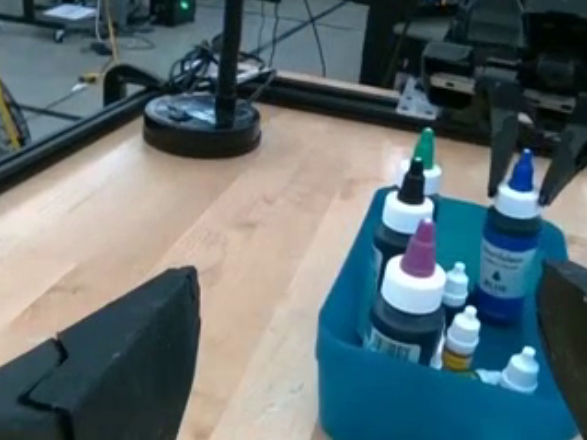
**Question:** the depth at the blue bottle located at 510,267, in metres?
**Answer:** 0.379 metres

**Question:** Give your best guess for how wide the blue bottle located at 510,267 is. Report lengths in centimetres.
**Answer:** 3.4 centimetres

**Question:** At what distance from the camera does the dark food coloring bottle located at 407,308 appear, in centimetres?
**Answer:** 28.2 centimetres

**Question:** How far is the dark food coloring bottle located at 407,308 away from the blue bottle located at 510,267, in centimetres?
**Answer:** 12.7 centimetres

